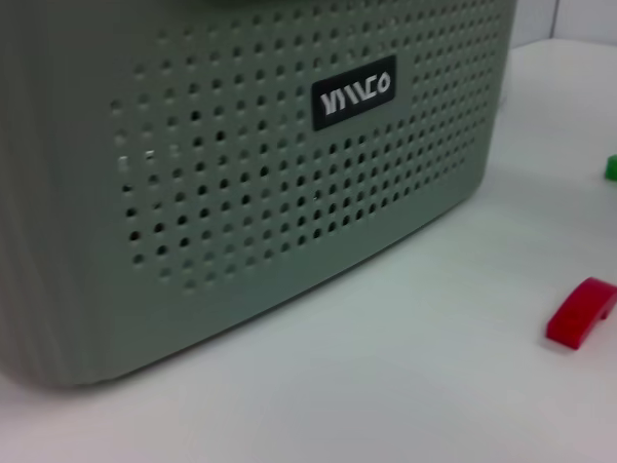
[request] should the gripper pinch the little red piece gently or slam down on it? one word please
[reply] gently
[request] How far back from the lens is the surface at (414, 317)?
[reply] 31 cm
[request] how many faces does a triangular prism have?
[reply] a triangular prism has five faces.
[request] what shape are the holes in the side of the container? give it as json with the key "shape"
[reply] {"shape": "round"}
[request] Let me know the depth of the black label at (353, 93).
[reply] 29 cm
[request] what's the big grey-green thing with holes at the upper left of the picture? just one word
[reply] basket
